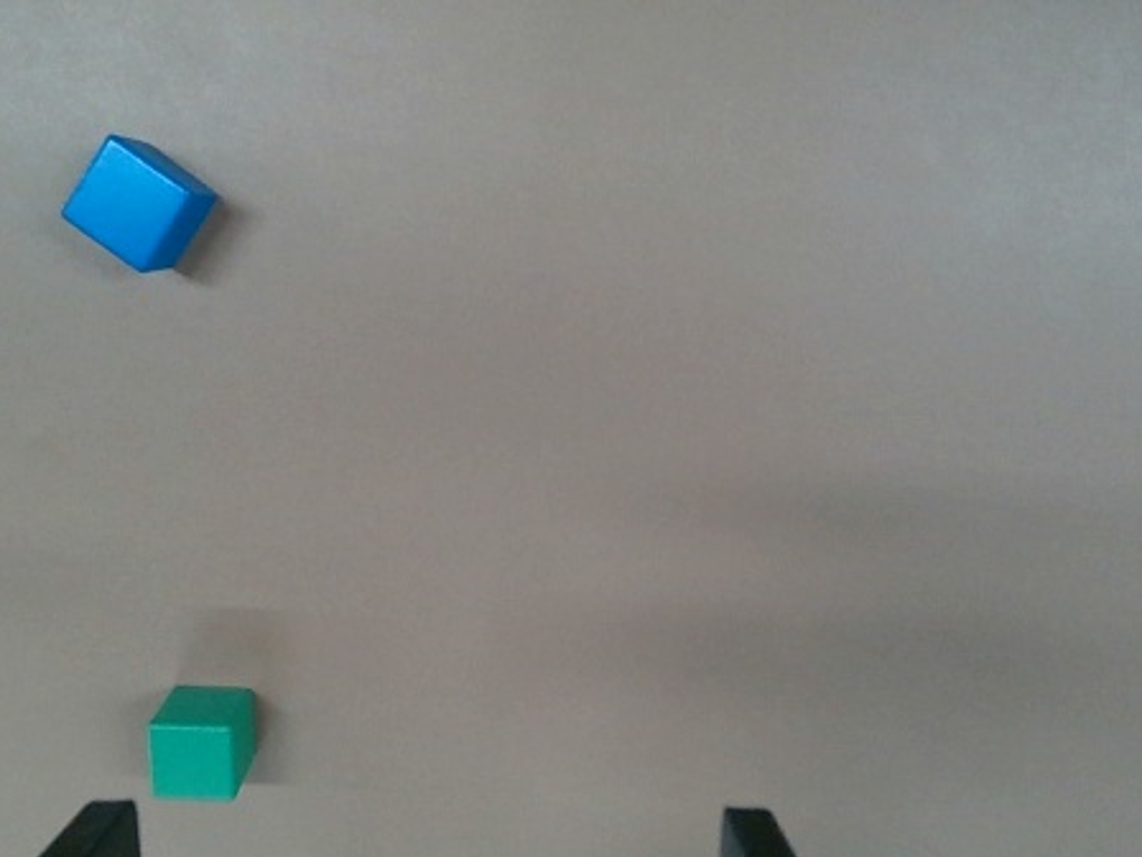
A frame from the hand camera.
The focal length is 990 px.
Relative to the camera, the green cube sits at a depth of 573 mm.
Width-wise, the green cube comes in at 62 mm.
Looking through the camera, the blue block is about 490 mm away.
